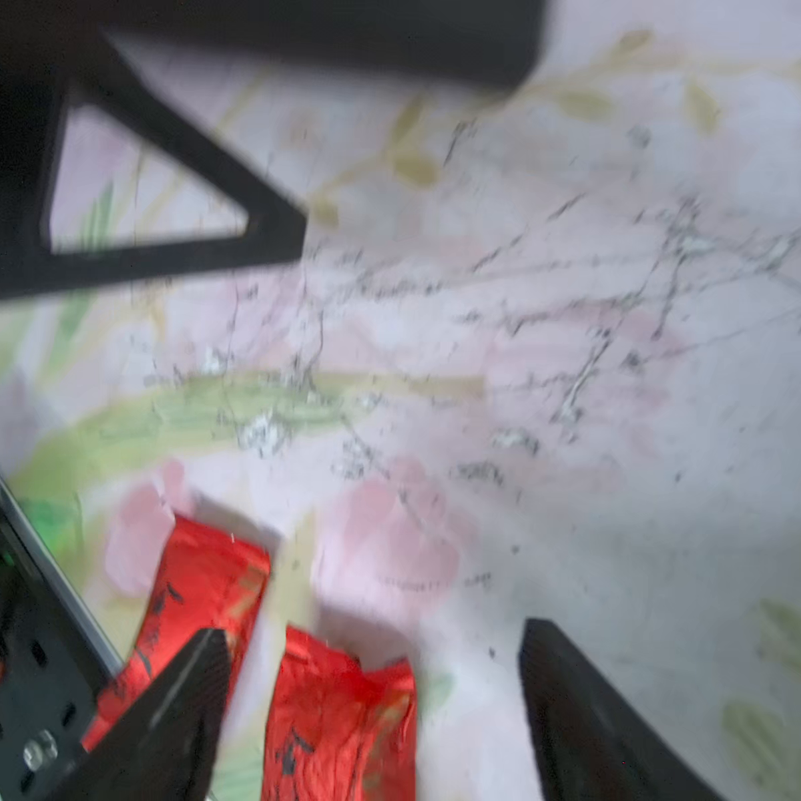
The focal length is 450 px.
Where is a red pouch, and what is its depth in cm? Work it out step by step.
Location: (342, 713)
Endpoints: (269, 713), (416, 715)
Size in the image = √((416 − 269)² + (715 − 713)²) = 147 px
True size ≈ 5.4 cm
Distance = focal length × true size / size in the image = 450 × 5.4 / 147 = 16.5 cm
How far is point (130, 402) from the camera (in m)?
0.255
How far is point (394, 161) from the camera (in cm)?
22.6
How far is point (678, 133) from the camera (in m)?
0.181
